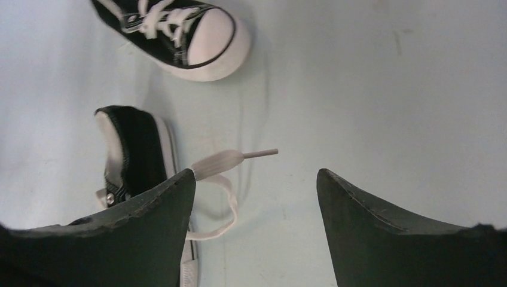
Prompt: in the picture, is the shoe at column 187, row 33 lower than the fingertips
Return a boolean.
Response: false

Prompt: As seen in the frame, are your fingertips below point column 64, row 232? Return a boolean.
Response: false

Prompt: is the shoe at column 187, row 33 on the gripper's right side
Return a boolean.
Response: false

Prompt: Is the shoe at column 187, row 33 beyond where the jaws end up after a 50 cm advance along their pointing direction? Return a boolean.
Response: false

